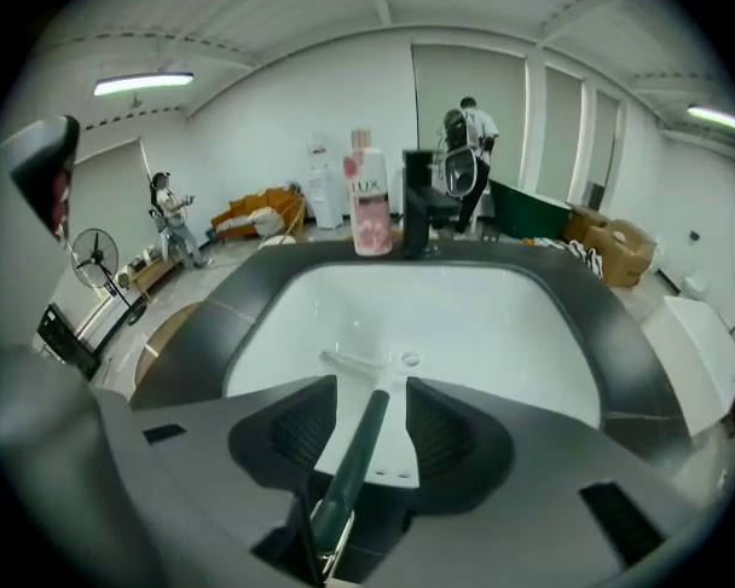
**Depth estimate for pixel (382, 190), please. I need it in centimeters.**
Around 28.0 cm.

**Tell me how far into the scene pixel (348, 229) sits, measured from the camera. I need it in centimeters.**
It's about 253.9 cm away.

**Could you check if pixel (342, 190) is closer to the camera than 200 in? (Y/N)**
Y

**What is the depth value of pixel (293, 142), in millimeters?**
The depth is 2131 mm.

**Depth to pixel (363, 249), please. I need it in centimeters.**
Around 34.0 cm.

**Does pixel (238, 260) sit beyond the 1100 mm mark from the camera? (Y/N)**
Y

